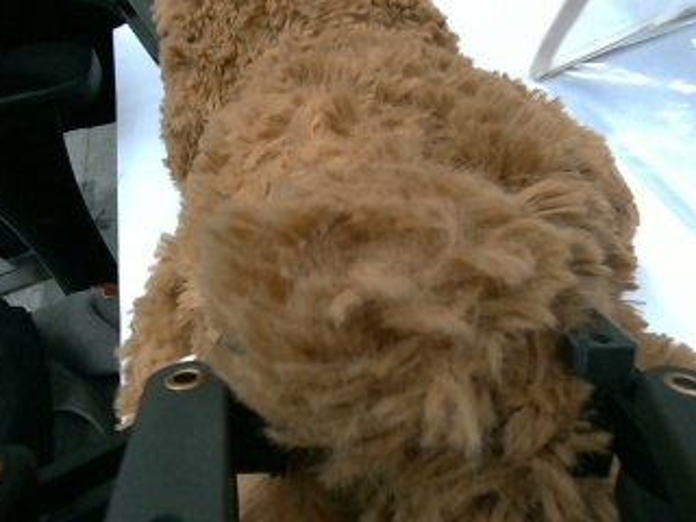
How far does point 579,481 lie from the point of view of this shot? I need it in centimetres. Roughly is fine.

7 cm

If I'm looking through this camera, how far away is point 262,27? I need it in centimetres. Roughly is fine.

16 cm

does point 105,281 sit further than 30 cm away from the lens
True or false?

true

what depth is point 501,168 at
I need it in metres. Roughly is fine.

0.09 m

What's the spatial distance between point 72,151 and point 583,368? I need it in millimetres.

1769 mm

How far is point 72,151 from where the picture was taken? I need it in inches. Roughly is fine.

60 in

